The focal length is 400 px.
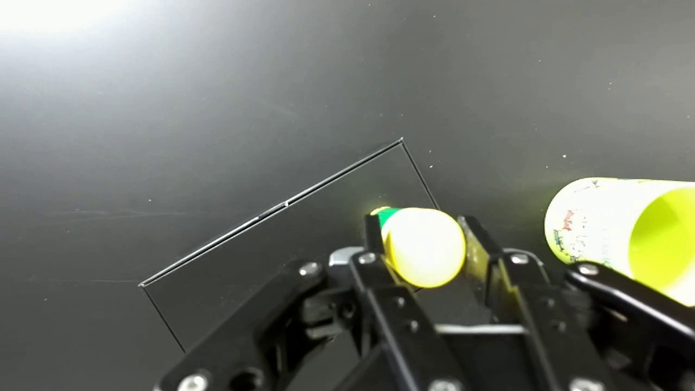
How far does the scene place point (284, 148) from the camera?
0.34m

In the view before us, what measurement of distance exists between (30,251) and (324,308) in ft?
1.09

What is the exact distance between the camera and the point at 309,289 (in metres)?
0.11

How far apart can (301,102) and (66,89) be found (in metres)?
0.19

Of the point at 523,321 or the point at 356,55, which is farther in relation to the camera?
the point at 356,55

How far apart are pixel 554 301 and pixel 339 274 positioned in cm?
6.1

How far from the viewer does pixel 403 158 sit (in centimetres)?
26.7

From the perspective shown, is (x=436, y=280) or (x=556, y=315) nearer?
(x=556, y=315)

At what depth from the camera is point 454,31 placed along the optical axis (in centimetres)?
33.7

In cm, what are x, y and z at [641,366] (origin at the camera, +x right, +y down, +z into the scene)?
(7.8, 4.5, 10.7)

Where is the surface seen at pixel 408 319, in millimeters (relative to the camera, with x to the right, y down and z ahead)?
(14, 28, 91)

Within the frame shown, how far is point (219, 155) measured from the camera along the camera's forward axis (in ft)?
1.09

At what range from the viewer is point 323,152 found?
0.34 metres

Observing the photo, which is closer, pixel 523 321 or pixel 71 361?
pixel 523 321

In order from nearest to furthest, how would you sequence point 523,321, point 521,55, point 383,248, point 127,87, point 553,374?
point 553,374
point 523,321
point 383,248
point 127,87
point 521,55

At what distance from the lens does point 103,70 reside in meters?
0.32

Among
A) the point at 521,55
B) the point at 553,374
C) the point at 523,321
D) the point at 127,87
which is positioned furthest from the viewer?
the point at 521,55

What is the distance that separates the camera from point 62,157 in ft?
1.06

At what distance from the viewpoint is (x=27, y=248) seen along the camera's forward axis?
1.076ft

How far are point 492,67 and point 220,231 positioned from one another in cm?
27.2

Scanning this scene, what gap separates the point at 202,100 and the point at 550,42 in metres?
0.30

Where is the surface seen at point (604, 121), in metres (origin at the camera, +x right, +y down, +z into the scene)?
(0.227, -0.068, 0.356)

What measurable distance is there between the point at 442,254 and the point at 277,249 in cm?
13.6
